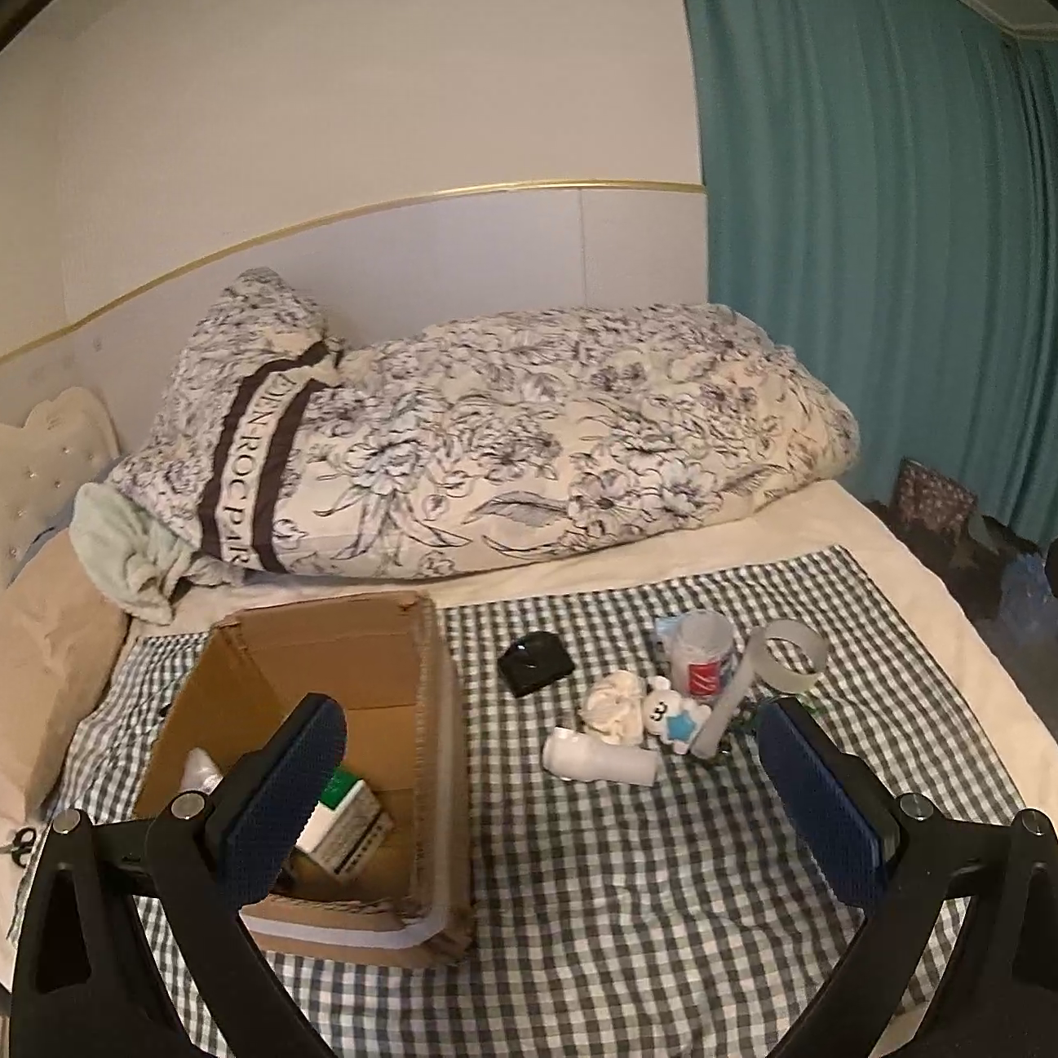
> Someone sees this photo directly on a screen. Which half, right or left, should they look at to find the green-and-white carton near <350, 806>?
left
> If you kept only the pixel columns with index above width / 2, would the green-and-white carton near <350, 806> still be visible?
no
